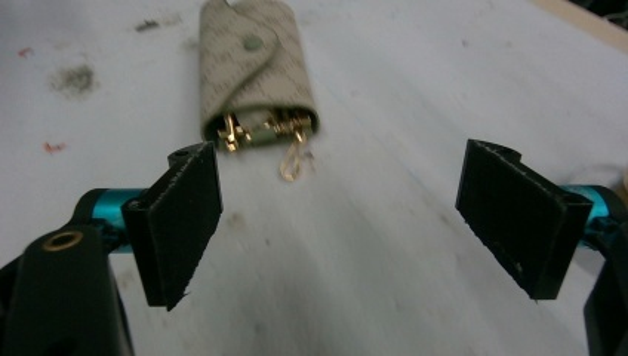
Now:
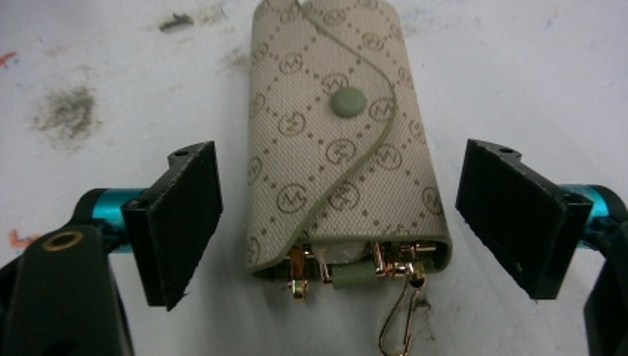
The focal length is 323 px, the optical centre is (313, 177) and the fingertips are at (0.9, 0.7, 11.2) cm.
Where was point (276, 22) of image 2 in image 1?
[212, 12]
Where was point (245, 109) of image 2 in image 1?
[197, 70]
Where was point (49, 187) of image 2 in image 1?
[67, 120]
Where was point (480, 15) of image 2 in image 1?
[351, 13]
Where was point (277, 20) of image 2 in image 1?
[213, 11]
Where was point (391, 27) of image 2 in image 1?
[285, 14]
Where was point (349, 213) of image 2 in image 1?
[254, 93]
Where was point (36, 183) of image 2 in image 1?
[58, 118]
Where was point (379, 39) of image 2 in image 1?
[275, 18]
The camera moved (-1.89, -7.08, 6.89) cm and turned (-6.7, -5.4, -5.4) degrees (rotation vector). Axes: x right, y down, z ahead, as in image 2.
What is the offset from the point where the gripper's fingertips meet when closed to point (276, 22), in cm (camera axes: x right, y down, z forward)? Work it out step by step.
In image 1: (212, 12)
Lens distortion: small
Without the rotation = (212, 12) rotated by (6.7, 5.4, 5.4) degrees = (257, -42)
Parallax in y = -42 − 22 = -64 px
Pixels from centre = -42 − 177 = -219 px
Depth = (focal length × move down − pixels from centre × move ahead) / parallax = (323 × (-7.08) − (-219) × 6.89) / (-64) = (-2286.84 − (-1508.91)) / (-64) = -777.93 / (-64) = 12.2 cm
Right of the camera = (x − centre x) × depth / focal length = (276 − 313) × 12.2 / 323 = -1.4 cm
Down from the camera = (y − centre y) × depth / focal length = (22 − 177) × 12.2 / 323 = -5.9 cm
From the fingertips = (right, down, depth) − fingertips = (-1.4, -5.9, 12.2) − (0.9, 0.7, 11.2) = (-2.3, -6.6, 1.0) cm
If I closed now, would that point be between the fingertips? no
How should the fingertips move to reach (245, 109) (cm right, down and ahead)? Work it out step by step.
In image 1: (197, 70)
Lens distortion: small
Without the rotation = (197, 70) rotated by (6.7, 5.4, 5.4) degrees = (238, 20)
Parallax in y = 20 − 109 = -89 px
Pixels from centre = 20 − 177 = -157 px
Depth = (focal length × move down − pixels from centre × move ahead) / parallax = (323 × (-7.08) − (-157) × 6.89) / (-89) = (-2286.84 − (-1081.73)) / (-89) = -1205.11 / (-89) = 13.5 cm
Right of the camera = (x − centre x) × depth / focal length = (245 − 313) × 13.5 / 323 = -2.8 cm
Down from the camera = (y − centre y) × depth / focal length = (109 − 177) × 13.5 / 323 = -2.8 cm
From the fingertips = (right, down, depth) − fingertips = (-2.8, -2.8, 13.5) − (0.9, 0.7, 11.2) = (-3.7, -3.5, 2.3) cm
If I closed now, would that point be between the fingertips? no
